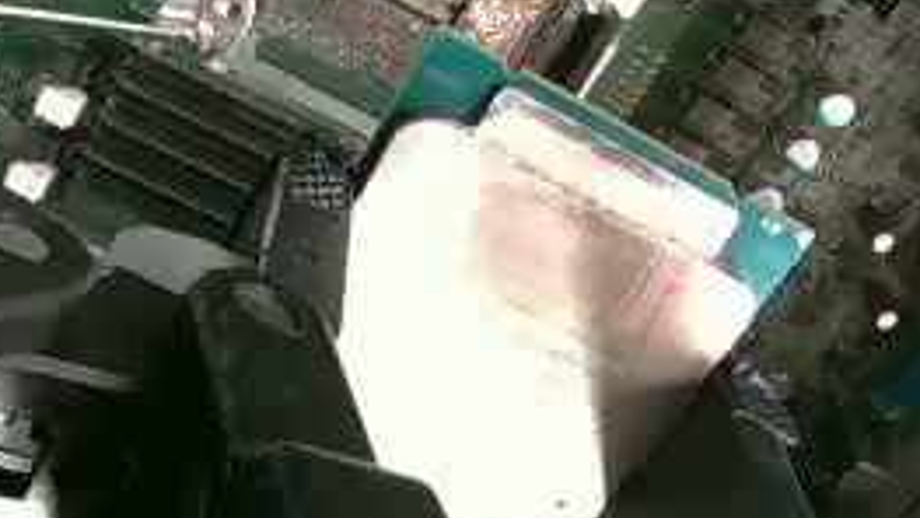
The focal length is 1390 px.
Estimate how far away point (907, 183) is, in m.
0.323
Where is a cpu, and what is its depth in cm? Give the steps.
Location: (533, 320)
Opposite edges: (351, 221), (674, 402)
Span in pixels = √((674 − 351)² + (402 − 221)²) = 370 px
Real span ≈ 3.9 cm
Distance from the camera = focal length × real span / span in pixels = 1390 × 3.9 / 370 = 14.7 cm
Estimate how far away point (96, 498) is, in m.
0.109
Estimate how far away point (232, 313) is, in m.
0.112
